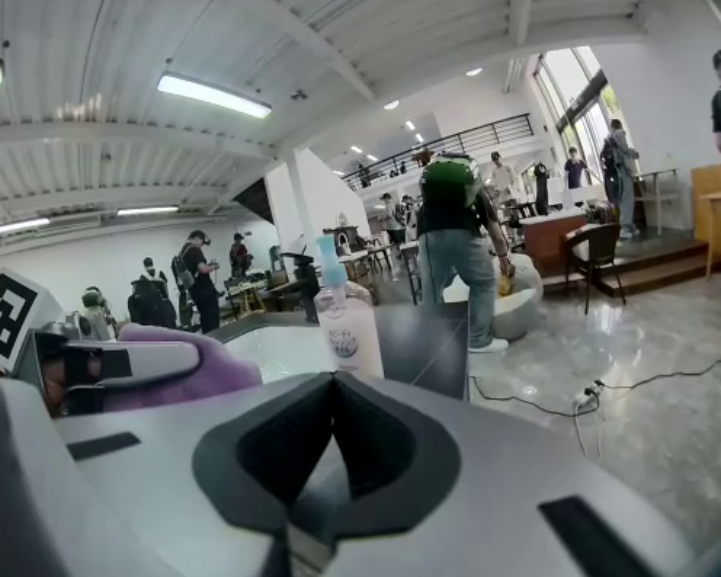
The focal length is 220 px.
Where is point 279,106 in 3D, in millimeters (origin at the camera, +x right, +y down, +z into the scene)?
(-990, -2330, 2145)

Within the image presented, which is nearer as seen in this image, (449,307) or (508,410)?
(449,307)

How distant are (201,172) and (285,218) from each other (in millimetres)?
1838

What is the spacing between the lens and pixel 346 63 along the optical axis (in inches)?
64.33

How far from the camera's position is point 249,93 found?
1.720 metres

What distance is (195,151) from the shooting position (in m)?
2.383

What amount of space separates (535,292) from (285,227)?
3.881 m

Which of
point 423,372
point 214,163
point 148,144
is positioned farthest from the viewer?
point 214,163

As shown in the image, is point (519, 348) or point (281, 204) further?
point (281, 204)

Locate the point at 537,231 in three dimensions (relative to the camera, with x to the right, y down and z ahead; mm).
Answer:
(1719, -500, 1809)

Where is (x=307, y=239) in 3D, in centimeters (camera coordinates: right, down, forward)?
(-83.8, -78.3, 335.4)

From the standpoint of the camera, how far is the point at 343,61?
158.3 centimetres

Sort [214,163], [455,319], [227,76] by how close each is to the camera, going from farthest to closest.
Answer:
[214,163] > [227,76] > [455,319]

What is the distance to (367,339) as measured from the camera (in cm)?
21.9

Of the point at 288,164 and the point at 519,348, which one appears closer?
the point at 519,348

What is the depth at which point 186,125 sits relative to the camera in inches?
69.80

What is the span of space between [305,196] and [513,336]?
316.1 centimetres

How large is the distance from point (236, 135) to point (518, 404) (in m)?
4.114

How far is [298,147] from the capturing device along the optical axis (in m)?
2.966

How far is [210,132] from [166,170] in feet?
4.065

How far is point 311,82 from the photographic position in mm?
1862

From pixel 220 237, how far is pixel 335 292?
17.484ft

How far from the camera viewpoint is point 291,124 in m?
2.620
